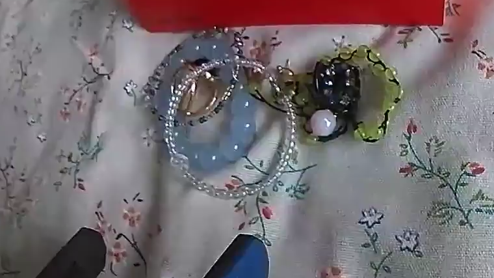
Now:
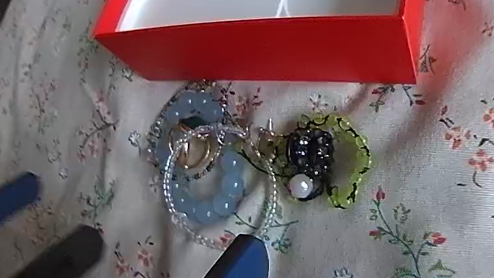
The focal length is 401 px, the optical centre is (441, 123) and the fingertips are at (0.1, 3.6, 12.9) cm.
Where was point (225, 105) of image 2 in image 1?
[237, 49]
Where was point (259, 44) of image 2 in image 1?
out of view
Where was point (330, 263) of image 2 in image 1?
[356, 203]
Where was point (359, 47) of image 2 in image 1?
out of view
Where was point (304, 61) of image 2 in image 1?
out of view
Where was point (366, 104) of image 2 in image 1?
[394, 42]
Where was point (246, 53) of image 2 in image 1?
out of view
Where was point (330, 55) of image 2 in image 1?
out of view
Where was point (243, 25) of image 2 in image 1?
out of view
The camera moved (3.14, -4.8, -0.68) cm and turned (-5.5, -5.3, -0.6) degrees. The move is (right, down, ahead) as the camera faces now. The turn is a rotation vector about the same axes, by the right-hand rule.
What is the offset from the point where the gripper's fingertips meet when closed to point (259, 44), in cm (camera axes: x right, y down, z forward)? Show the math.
Same point in image 1: out of view, so can't triangulate
Depth by eye ≈ 16.4 cm
Right of the camera ≈ -8.1 cm
Down from the camera ≈ -3.5 cm
From the fingertips = (right, down, depth) − fingertips = (-8.1, -3.5, 16.4) − (0.1, 3.6, 12.9) = (-8.2, -7.1, 3.5) cm
If I closed now, would that point be between the fingertips? no
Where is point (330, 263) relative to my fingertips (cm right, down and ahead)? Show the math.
Same point in image 1: (356, 203)
Lens distortion: too large to triangulate
Depth by eye ≈ 17.4 cm
Right of the camera ≈ -5.2 cm
Down from the camera ≈ 6.5 cm
From the fingertips = (right, down, depth) − fingertips = (-5.2, 6.5, 17.4) − (0.1, 3.6, 12.9) = (-5.3, 2.9, 4.5) cm
If I closed now, would that point be between the fingertips? no
